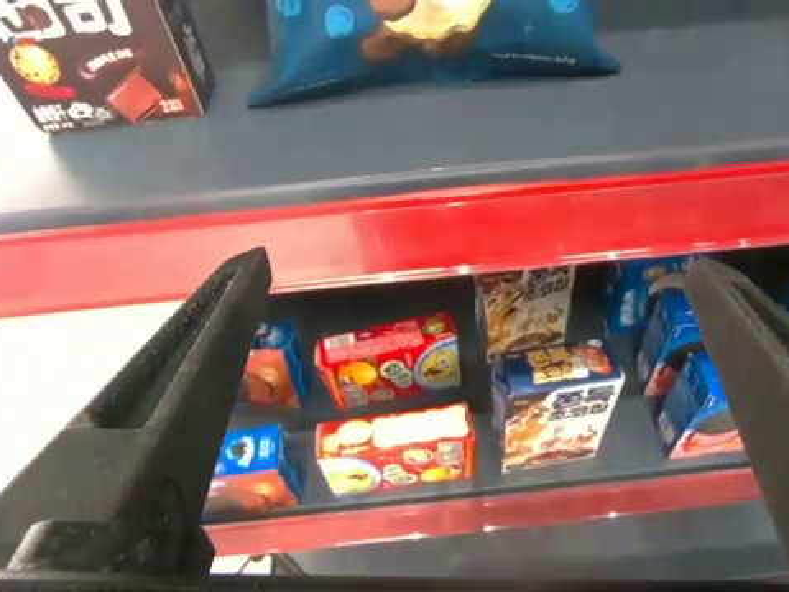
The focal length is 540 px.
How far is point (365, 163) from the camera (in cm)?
26.0
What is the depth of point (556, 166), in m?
0.25
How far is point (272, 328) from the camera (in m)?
0.62
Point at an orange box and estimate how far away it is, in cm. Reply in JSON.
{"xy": [393, 451], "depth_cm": 52.9}
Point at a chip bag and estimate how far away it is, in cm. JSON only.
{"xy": [349, 43], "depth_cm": 26.2}
